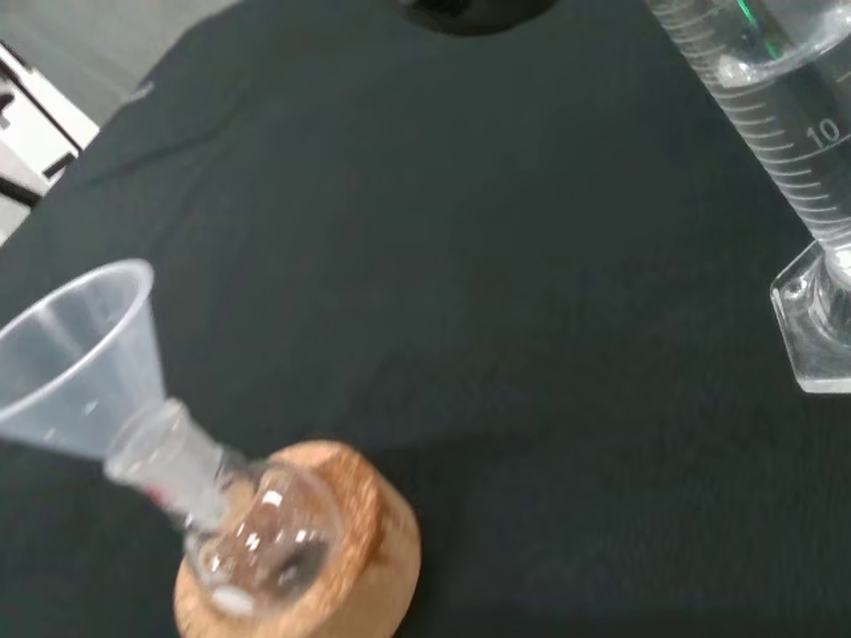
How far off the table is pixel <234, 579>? 4.1 cm.
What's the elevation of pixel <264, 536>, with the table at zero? 4.5 cm.
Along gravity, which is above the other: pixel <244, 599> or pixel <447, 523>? Pixel <244, 599>.
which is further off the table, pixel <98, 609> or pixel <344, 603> Pixel <344, 603>.
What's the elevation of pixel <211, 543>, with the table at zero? 5.3 cm.
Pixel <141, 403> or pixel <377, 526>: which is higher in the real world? Pixel <141, 403>.
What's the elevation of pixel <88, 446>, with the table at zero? 10.3 cm.
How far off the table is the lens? 21.3 cm.
